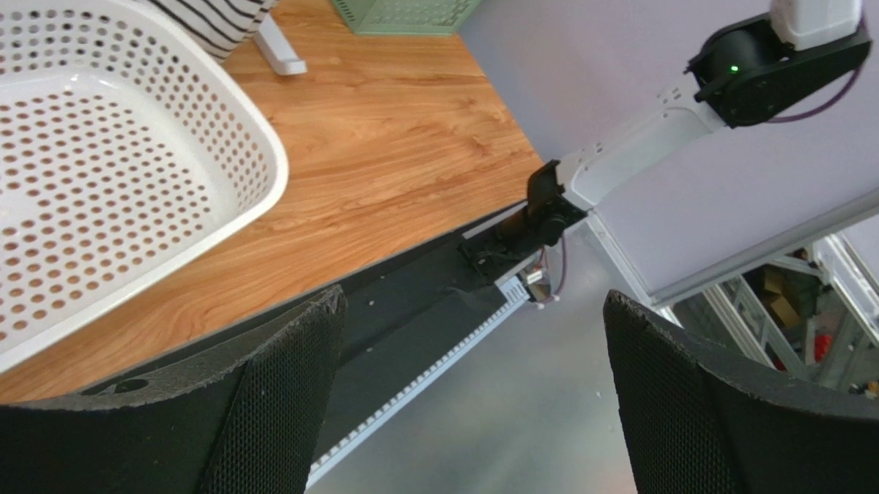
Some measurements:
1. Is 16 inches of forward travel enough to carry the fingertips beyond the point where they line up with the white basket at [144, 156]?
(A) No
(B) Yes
(B)
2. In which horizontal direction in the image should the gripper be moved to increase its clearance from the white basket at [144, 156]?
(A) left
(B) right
(B)
